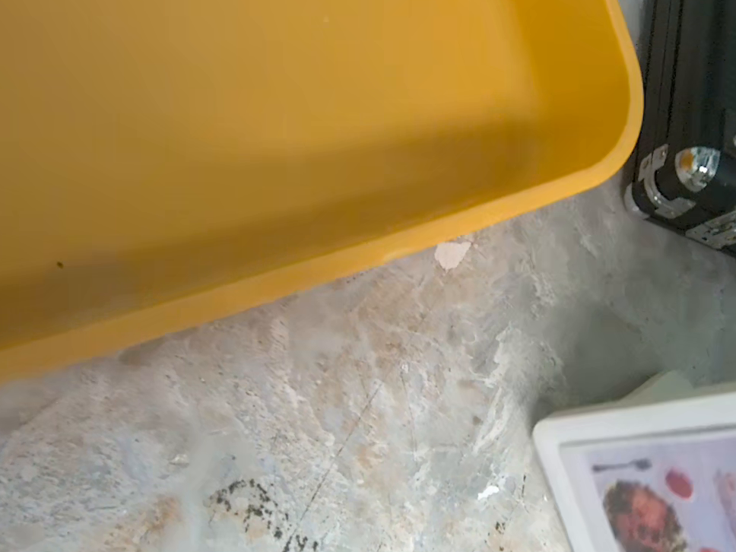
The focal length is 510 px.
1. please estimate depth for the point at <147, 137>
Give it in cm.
25.0 cm
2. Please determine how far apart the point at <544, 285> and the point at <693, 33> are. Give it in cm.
15.7 cm
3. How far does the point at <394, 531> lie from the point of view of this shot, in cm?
22.8 cm
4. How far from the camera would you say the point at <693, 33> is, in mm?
258 mm
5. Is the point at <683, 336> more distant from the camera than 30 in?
nope
